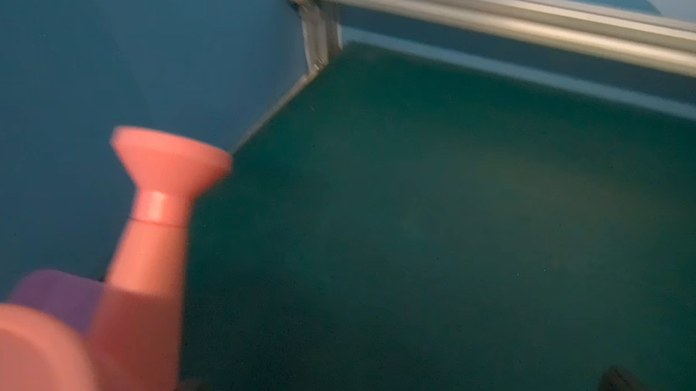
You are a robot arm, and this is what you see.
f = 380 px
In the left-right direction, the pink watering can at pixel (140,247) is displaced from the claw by 9.3 cm left.
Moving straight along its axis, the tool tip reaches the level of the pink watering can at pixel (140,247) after 5.2 cm.
